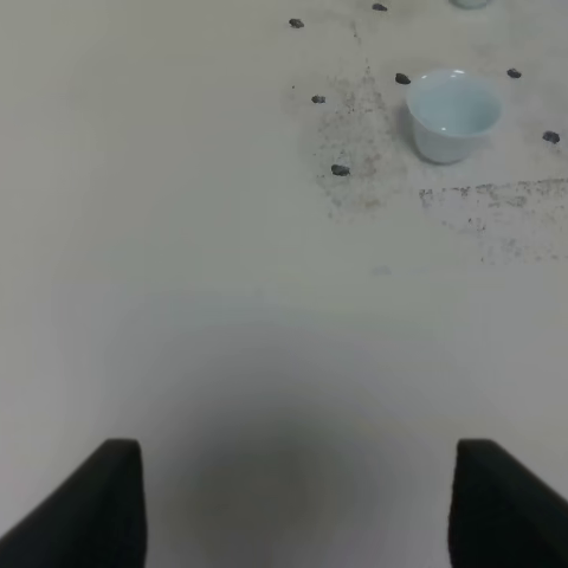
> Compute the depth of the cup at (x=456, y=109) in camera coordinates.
17.4 inches
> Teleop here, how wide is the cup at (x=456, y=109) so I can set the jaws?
2.0 inches
